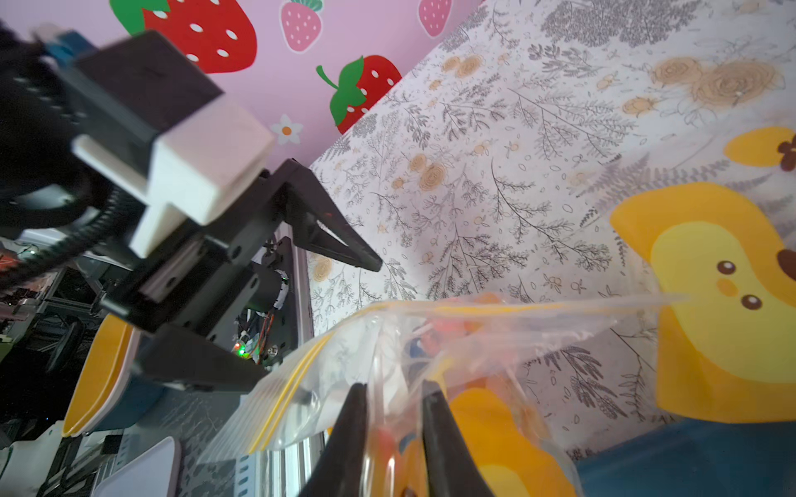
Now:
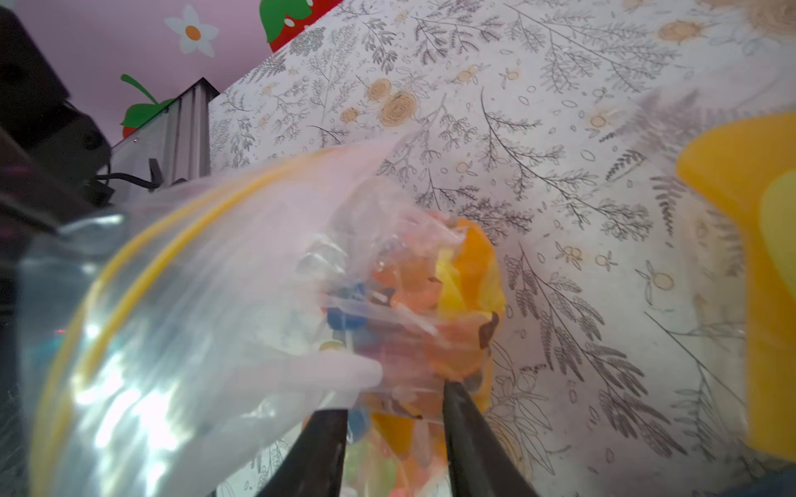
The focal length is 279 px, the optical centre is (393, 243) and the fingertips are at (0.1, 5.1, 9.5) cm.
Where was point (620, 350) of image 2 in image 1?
[586, 349]
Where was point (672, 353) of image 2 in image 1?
[620, 350]
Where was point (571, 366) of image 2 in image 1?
[552, 360]
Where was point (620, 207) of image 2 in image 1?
[589, 247]
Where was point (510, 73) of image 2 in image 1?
[512, 145]
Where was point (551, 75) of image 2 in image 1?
[542, 146]
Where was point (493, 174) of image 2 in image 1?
[500, 225]
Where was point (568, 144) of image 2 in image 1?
[553, 200]
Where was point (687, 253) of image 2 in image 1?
[634, 279]
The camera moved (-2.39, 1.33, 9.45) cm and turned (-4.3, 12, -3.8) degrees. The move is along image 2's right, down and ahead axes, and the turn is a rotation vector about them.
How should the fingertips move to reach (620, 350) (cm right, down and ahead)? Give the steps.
Match in image 1: (586, 349)
Lens distortion: small
Corrected for the turn = (586, 349) rotated by (4.3, -12, 3.8) degrees = (501, 325)
Shift in x = 501 − 620 = -119 px
Pixels from centre = 501 − 393 = 108 px
Depth = (focal length × move right − pixels from centre × move ahead) ÷ shift = (279 × (-2.39) − 108 × 9.45) ÷ (-119) = (-666.81 − 1020.6) ÷ (-119) = -1687.41 ÷ (-119) = 14.2 cm
Right of the camera ≈ 11.6 cm
Down from the camera ≈ 5.1 cm
Offset = (right, down, depth) − fingertips = (11.6, 5.1, 14.2) − (0.1, 5.1, 9.5) = (11.5, 0.0, 4.7) cm
Would the fingertips close on that exact spot? no
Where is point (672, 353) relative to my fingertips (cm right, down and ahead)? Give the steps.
Match in image 1: (620, 350)
Lens distortion: small
Corrected for the turn = (620, 350) rotated by (4.3, -12, 3.8) degrees = (526, 326)
Shift in x = 526 − 672 = -146 px
Pixels from centre = 526 − 393 = 133 px
Depth = (focal length × move right − pixels from centre × move ahead) ÷ shift = (279 × (-2.39) − 133 × 9.45) ÷ (-146) = (-666.81 − 1256.85) ÷ (-146) = -1923.66 ÷ (-146) = 13.2 cm
Right of the camera ≈ 13.3 cm
Down from the camera ≈ 4.9 cm
Offset = (right, down, depth) − fingertips = (13.3, 4.9, 13.2) − (0.1, 5.1, 9.5) = (13.2, -0.2, 3.7) cm
Would the fingertips close on that exact spot? no
